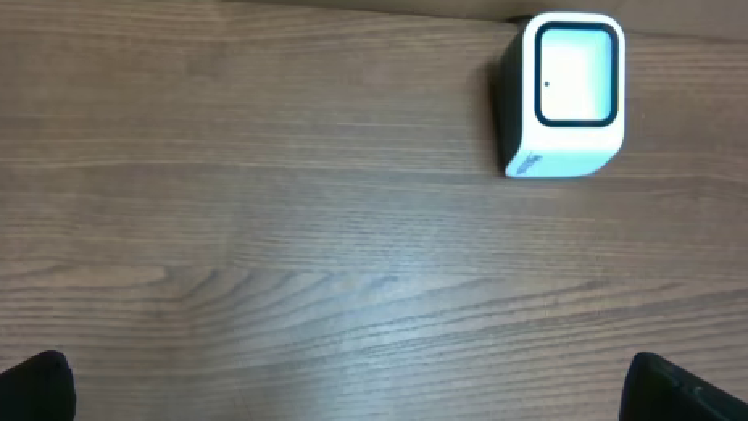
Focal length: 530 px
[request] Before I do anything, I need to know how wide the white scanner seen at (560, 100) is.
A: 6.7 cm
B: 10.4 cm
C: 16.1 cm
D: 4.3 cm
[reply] B
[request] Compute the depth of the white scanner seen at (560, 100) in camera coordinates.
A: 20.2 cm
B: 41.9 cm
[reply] B
